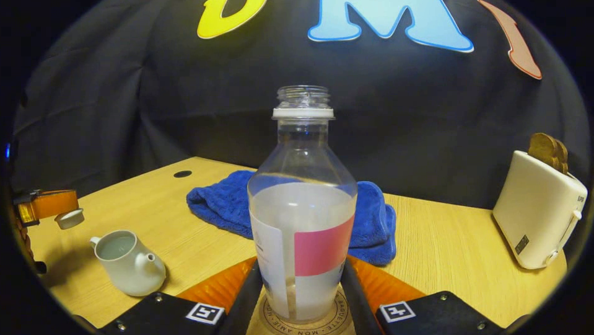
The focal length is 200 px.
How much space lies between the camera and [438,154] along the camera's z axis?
0.299 meters

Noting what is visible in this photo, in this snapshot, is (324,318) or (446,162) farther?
(446,162)

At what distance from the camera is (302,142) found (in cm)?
9.2

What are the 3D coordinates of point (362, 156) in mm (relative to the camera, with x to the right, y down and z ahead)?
(129, -27, 375)

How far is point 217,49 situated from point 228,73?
0.108 m

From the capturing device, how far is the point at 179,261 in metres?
0.196

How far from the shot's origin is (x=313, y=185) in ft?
0.279

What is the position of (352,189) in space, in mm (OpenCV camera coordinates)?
(27, 12, 93)

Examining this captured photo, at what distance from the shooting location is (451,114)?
26.0 cm

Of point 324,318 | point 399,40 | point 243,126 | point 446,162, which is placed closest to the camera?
point 324,318

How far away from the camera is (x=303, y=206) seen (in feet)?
0.265

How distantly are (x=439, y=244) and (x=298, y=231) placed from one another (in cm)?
26.1

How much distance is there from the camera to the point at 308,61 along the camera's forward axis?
0.344 meters

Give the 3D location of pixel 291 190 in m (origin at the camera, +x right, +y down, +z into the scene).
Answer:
(-0.002, 0.011, 0.084)

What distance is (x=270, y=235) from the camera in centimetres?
8.5

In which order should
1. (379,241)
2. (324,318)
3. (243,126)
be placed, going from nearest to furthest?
1. (324,318)
2. (379,241)
3. (243,126)

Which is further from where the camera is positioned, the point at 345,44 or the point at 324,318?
the point at 345,44

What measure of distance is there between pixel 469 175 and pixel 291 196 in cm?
39.1

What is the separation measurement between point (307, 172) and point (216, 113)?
51.9 centimetres

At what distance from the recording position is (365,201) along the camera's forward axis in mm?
273

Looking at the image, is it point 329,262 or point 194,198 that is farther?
point 194,198

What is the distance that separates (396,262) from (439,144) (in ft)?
0.818

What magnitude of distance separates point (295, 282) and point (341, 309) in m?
0.094
